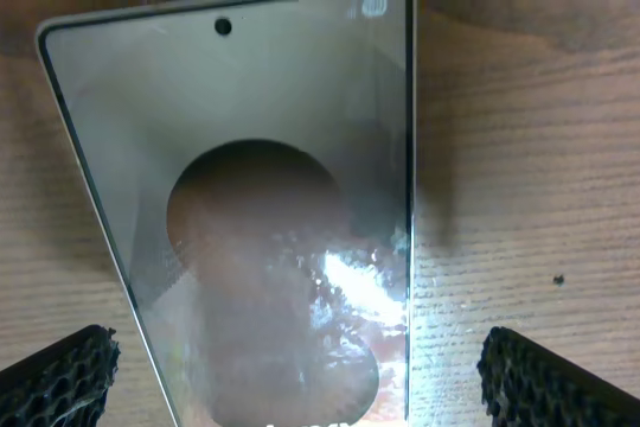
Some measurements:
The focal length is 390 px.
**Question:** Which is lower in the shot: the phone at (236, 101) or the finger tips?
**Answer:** the finger tips

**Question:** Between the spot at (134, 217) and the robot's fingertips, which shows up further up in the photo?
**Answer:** the spot at (134, 217)

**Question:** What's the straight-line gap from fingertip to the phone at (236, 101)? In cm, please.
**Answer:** 6.1

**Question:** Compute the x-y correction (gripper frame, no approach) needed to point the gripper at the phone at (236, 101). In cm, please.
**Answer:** 1.3 to the left; 5.8 up

